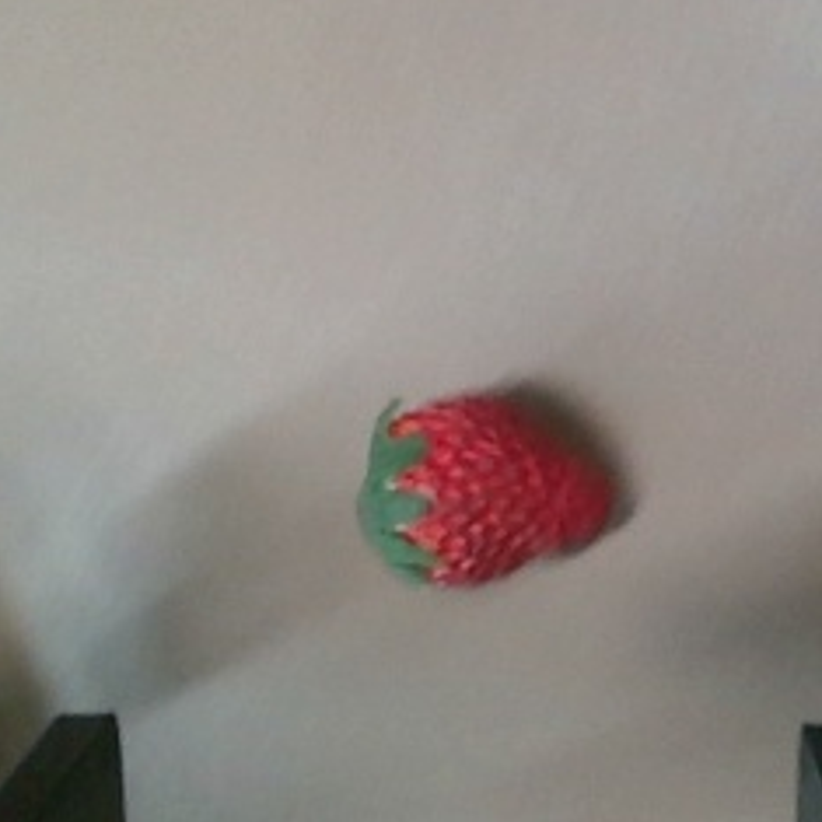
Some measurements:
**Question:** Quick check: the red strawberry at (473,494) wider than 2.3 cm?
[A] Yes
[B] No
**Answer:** A

